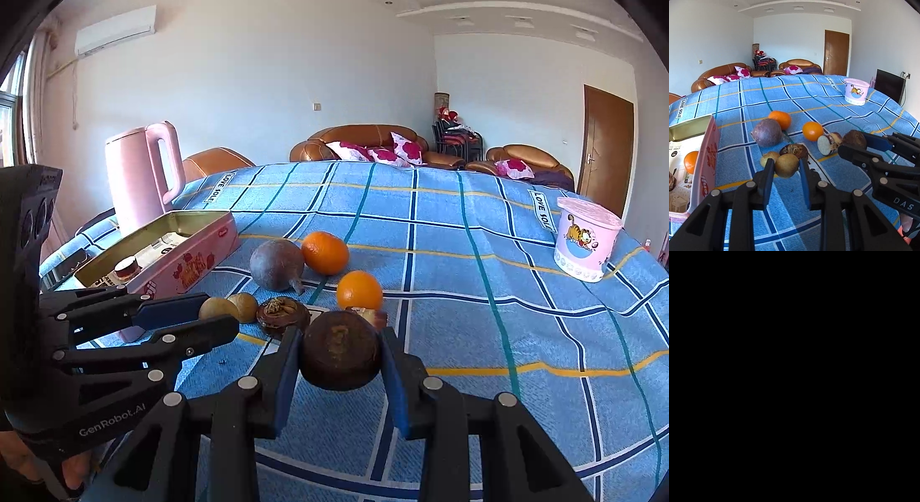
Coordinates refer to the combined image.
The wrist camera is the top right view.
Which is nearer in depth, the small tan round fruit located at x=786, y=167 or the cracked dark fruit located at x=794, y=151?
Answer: the small tan round fruit
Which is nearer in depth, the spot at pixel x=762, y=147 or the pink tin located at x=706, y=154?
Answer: the pink tin located at x=706, y=154
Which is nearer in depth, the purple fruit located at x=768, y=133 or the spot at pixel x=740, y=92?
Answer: the purple fruit located at x=768, y=133
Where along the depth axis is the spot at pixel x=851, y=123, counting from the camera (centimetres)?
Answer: approx. 26.1 centimetres
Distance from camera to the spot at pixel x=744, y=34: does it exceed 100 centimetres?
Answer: yes
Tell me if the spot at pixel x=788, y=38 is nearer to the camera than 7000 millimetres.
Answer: yes
